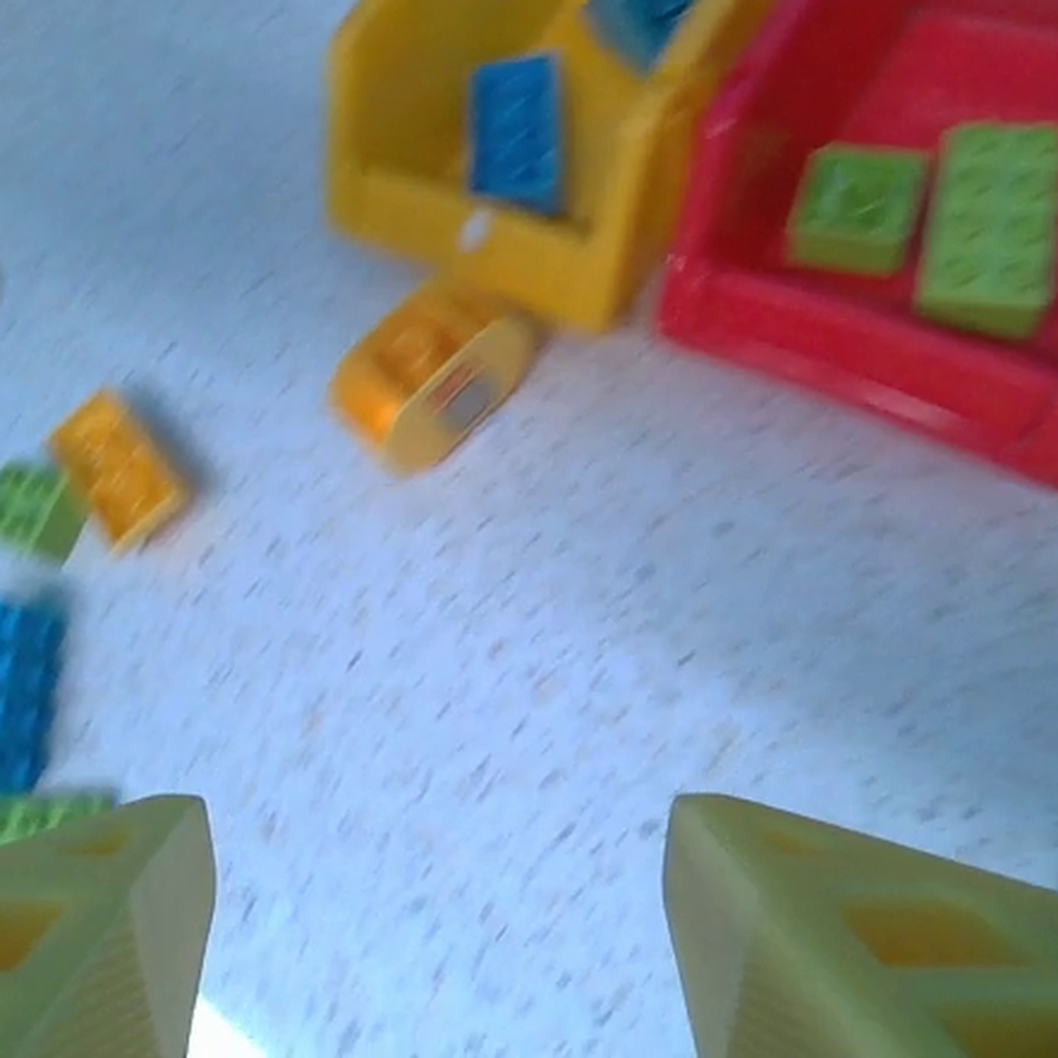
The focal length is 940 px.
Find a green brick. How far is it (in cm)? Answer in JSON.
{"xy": [1001, 195], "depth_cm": 27.5}
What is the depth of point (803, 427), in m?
0.29
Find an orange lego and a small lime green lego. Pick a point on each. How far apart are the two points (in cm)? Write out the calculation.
Orange lego: pixel (108, 458), depth ≈ 34.6 cm
Small lime green lego: pixel (32, 513), depth ≈ 34.8 cm
Difference in the image plane ≈ 3.6 cm
Depth difference = 34.8 - 34.6 = 0.2 cm
Straight-line distance = √(difference in the image plane² + depth difference²) = √(3.6² + 0.2²) = 3.6 cm
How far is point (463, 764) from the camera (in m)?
0.28
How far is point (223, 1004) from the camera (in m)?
0.28
